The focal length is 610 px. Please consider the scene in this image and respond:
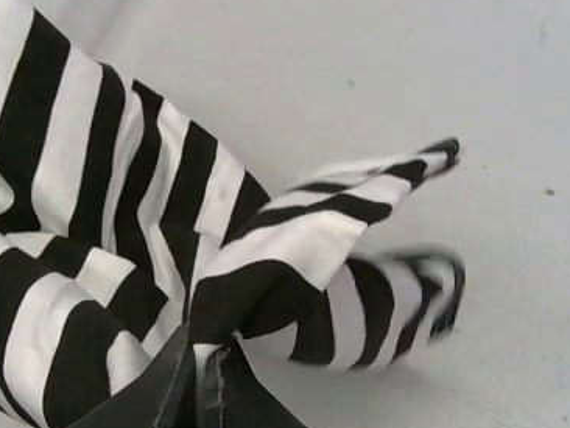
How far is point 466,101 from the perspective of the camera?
57.9 centimetres

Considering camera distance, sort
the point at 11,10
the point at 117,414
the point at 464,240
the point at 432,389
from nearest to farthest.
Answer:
the point at 117,414 < the point at 11,10 < the point at 432,389 < the point at 464,240

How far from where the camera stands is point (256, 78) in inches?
25.48

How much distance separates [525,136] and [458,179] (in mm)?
69

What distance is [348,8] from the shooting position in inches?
26.16

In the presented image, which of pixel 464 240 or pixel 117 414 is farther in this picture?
pixel 464 240

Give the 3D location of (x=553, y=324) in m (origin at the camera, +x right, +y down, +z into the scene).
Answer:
(0.201, 0.084, 0.469)

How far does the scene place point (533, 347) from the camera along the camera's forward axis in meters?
0.46

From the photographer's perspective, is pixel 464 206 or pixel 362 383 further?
pixel 464 206

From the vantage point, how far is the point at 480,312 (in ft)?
1.59

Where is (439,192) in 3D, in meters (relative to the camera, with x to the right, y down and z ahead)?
(0.132, -0.017, 0.541)

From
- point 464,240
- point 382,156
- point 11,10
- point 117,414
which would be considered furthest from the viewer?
point 382,156

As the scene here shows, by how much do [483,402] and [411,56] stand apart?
0.33 meters

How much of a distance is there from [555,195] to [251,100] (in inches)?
11.68

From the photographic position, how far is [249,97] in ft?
2.09

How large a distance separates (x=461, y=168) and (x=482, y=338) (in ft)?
0.50

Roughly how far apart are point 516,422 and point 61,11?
1.843ft

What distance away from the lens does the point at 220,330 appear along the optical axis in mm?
137

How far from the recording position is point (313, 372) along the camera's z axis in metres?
0.49

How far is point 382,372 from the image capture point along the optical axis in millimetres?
477

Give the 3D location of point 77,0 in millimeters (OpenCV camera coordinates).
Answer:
(-217, -221, 638)

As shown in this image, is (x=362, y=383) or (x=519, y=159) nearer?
(x=362, y=383)

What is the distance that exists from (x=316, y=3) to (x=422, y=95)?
0.17m
